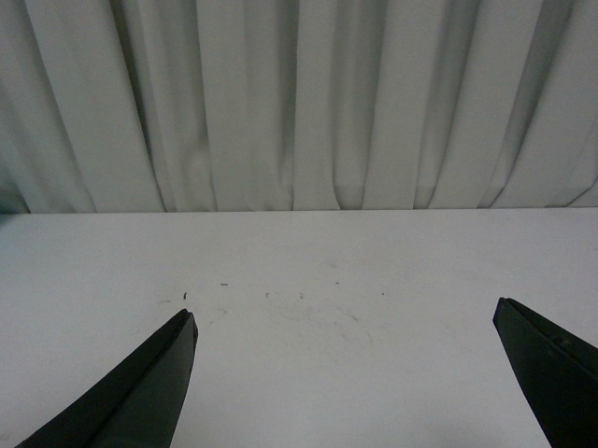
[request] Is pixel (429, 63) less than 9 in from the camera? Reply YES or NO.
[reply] NO.
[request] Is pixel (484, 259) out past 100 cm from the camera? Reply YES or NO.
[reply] NO.
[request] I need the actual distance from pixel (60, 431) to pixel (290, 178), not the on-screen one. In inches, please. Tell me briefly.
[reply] Measured point to point, pixel (60, 431) and pixel (290, 178) are 20.7 in apart.
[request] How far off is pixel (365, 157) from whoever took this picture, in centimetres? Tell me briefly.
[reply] In this image, the depth of pixel (365, 157) is roughly 57.7 cm.
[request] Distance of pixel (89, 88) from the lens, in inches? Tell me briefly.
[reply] Pixel (89, 88) appears at a camera distance of 20.7 in.
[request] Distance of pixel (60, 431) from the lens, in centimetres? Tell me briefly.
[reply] The distance between the lens and pixel (60, 431) is 6.1 cm.
